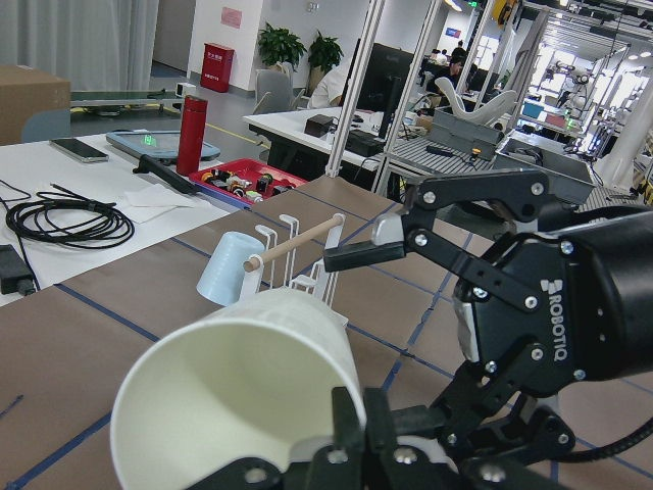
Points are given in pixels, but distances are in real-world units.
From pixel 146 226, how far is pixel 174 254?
0.881ft

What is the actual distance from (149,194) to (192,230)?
34.9cm

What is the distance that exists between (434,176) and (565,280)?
0.078 meters

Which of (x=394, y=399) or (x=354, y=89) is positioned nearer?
(x=394, y=399)

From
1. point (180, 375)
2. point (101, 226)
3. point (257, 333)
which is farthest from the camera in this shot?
point (101, 226)

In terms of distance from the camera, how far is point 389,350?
0.753m

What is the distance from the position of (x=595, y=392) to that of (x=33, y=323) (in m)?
0.865

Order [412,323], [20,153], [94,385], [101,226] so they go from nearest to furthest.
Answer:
[94,385] < [412,323] < [101,226] < [20,153]

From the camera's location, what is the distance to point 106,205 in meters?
1.060

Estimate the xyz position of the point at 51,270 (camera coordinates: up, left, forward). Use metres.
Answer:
(-0.045, 0.493, 0.831)

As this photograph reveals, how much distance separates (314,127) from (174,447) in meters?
2.096

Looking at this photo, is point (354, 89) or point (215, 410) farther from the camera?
point (354, 89)

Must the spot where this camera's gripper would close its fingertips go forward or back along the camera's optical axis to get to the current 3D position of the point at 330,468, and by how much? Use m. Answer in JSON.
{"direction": "back", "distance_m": 0.051}

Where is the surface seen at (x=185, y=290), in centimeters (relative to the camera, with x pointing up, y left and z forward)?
(-7.3, 23.1, 75.0)

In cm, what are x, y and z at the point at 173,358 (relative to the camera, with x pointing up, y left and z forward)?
(-4.4, 6.0, 18.0)

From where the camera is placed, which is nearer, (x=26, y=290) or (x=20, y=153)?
(x=26, y=290)

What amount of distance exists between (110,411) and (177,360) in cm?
40.2

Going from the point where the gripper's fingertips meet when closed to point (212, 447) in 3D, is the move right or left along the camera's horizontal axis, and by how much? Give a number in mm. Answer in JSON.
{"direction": "left", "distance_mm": 59}

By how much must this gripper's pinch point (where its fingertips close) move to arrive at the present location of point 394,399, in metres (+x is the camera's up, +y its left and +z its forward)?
(-0.157, -0.076, 0.494)

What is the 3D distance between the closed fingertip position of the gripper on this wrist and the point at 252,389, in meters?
0.069

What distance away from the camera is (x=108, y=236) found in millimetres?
971

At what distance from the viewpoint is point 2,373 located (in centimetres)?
52.0

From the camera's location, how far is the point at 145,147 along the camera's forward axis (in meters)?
1.405

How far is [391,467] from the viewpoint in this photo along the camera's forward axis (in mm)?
110

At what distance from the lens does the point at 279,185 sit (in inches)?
55.94

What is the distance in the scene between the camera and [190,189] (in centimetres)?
125.1

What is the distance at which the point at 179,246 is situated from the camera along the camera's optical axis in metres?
0.864
